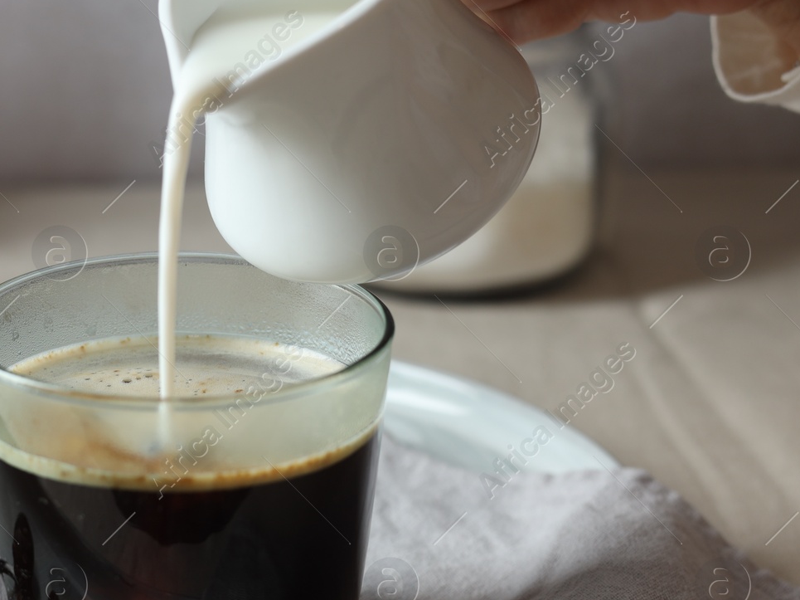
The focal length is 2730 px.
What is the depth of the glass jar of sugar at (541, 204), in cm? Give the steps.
Endpoints: (587, 33), (426, 295)
True size ≈ 9.6 cm
Apparent size = √((587 - 426)² + (295 - 33)²) = 308 px
Depth = focal length · true size / apparent size = 2730 · 9.6 / 308 = 85.1 cm
